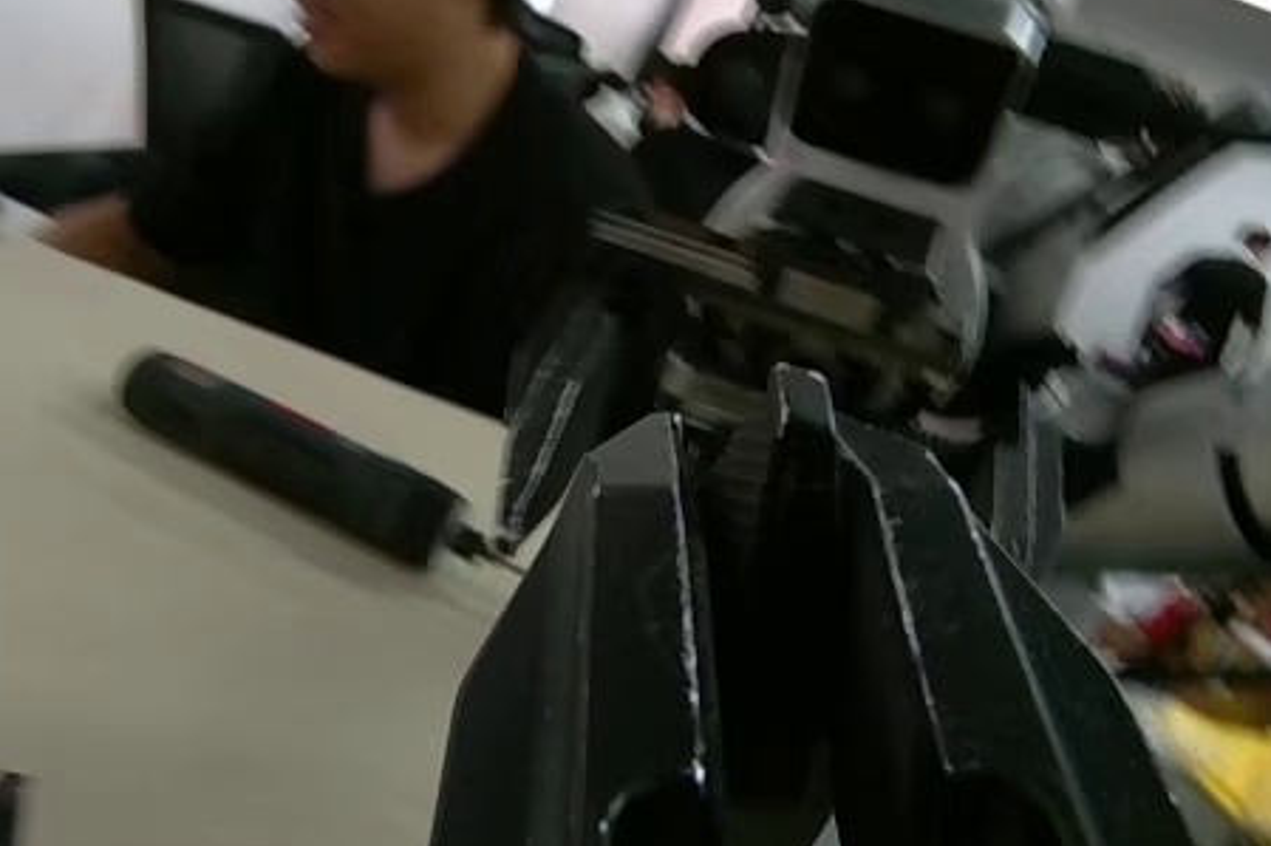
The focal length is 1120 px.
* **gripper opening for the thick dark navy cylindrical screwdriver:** 4 cm.
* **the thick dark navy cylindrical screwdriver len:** 17 cm.
